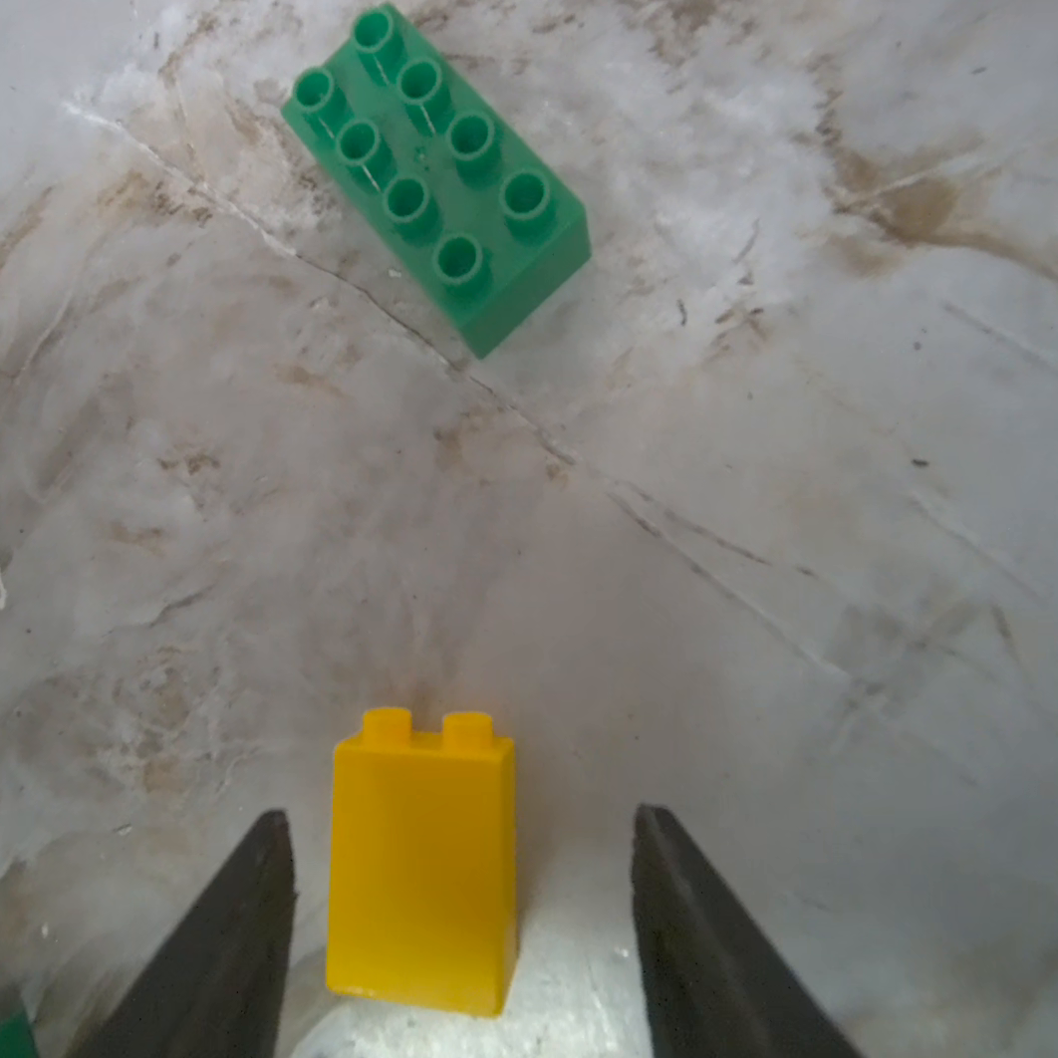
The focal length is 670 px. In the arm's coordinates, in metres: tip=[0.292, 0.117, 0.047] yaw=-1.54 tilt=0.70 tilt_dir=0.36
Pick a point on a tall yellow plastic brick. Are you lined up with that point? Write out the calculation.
Tall yellow plastic brick: pixel (423, 923)
Where the gripper would land if it went straight down: (501, 807)
Gap right in the picture ≈ -0.014 m
Gap up in the picture ≈ -0.018 m
Picture right, in the arm's axes = (cos(yaw), sin(yaw)) = (cos(-1.54), sin(-1.54)) = (0.031, -1.000)
Picture up, in the arm's axes = (-sin(yaw), cos(yaw)) = (1.000, 0.031)
Move = gap right × picture right + gap up × picture up = -0.014 × (0.031, -1.000) + (-0.018) × (1.000, 0.031) = (-0.018, 0.013) m
New position = tip + move = (0.292, 0.117) + (-0.018, 0.013) = (0.274, 0.130) m
Distance to move = √((-0.018)² + 0.013²) = 0.022 m
Lined up (within 0.02 m)? 0.022 ≥ 0.02, so no
